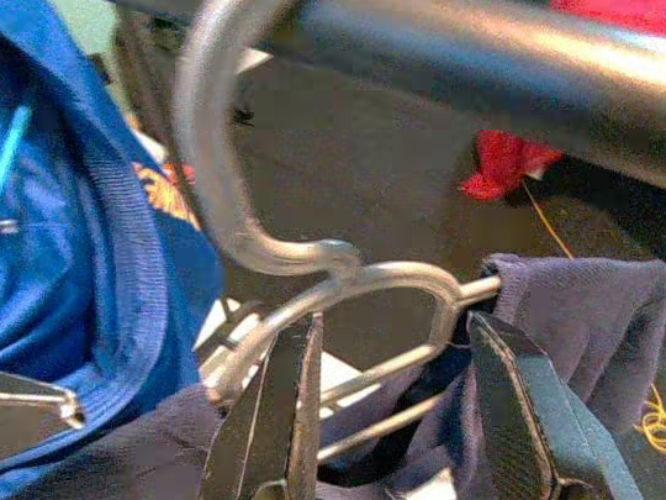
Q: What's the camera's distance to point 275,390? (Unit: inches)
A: I'd say 3.2 in.
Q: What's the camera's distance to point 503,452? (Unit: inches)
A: I'd say 3.1 in.
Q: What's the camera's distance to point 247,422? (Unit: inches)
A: I'd say 3.0 in.
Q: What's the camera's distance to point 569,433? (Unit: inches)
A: I'd say 2.8 in.
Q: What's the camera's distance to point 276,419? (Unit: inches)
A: I'd say 3.0 in.
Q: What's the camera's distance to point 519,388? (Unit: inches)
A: I'd say 3.0 in.
